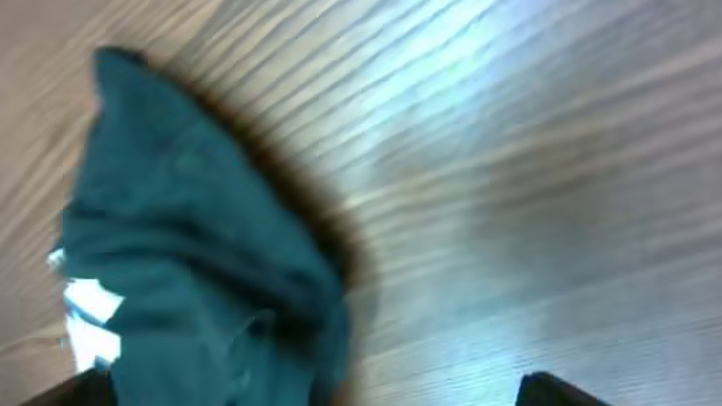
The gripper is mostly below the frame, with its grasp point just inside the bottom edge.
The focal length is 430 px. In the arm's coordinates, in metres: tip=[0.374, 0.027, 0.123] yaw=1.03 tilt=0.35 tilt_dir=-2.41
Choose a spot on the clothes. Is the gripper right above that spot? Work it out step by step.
Clothes: pixel (199, 303)
Where the gripper would land: (406, 220)
Error right in the image ≈ -0.098 m
Error up in the image ≈ -0.043 m
Image right, in the arm's axes = (cos(yaw), sin(yaw)) = (cos(1.03), sin(1.03)) = (0.515, 0.857)
Image up, in the arm's axes = (-sin(yaw), cos(yaw)) = (-0.857, 0.515)
Move = error right * image right + error up * image up = -0.098 * (0.515, 0.857) + (-0.043) * (-0.857, 0.515) = (-0.014, -0.106) m
New position = tip + move = (0.374, 0.027) + (-0.014, -0.106) = (0.360, -0.079) m
Length of the move = sqrt((-0.014)^2 + (-0.106)^2) = 0.107 m
Lined up (within 0.02 m)? 0.107 >= 0.02, so no
